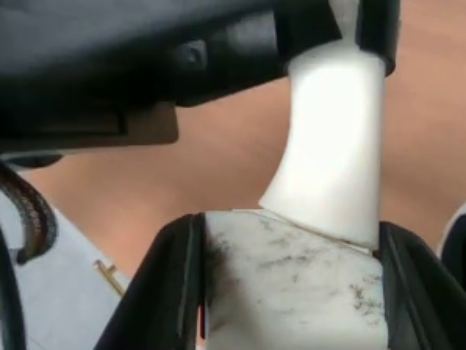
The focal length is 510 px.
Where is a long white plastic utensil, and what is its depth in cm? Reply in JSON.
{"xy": [332, 111], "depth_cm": 12.2}
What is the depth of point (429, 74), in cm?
60.7
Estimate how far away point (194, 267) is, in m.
0.118
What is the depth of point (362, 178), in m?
0.124
